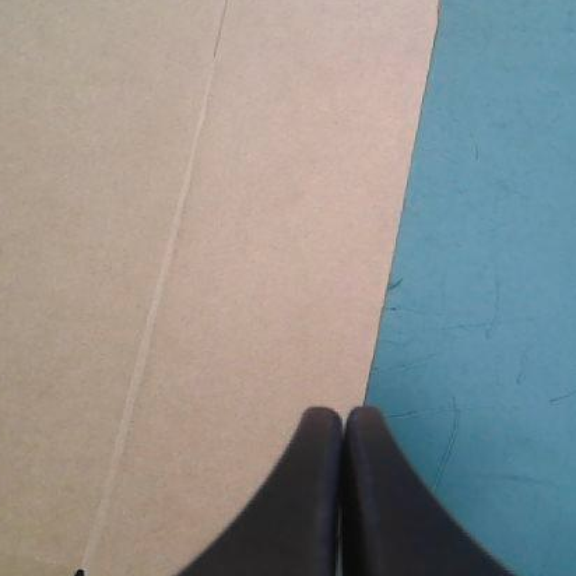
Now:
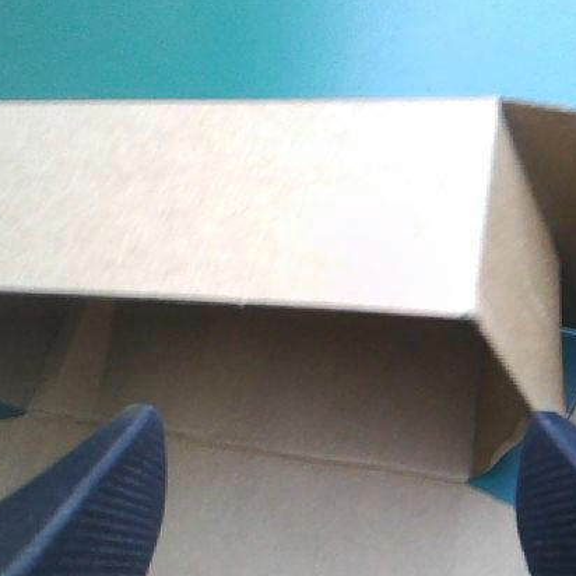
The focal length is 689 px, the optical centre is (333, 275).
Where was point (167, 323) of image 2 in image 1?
out of view
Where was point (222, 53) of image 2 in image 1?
out of view
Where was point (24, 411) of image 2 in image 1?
out of view
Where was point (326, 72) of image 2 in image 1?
out of view
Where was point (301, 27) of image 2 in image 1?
out of view
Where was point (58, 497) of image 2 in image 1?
on the gripper
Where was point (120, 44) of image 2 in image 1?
out of view
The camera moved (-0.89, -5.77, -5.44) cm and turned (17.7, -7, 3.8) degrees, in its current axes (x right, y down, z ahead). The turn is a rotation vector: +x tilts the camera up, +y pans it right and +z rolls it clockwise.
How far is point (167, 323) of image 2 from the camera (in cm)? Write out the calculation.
In image 1: out of view, so can't triangulate
Depth ≈ 44.1 cm
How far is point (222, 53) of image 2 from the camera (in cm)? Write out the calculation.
In image 1: out of view, so can't triangulate
Depth ≈ 54.6 cm
